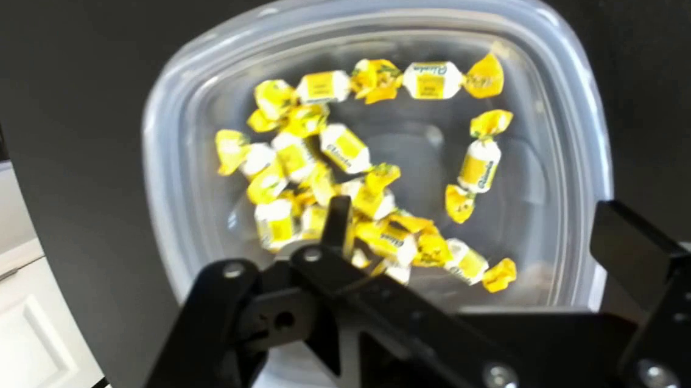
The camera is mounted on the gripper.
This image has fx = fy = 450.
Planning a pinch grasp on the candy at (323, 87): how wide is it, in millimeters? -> 14 mm
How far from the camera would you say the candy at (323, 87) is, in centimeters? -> 21.7 cm
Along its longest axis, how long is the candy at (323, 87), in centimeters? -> 2.7 cm
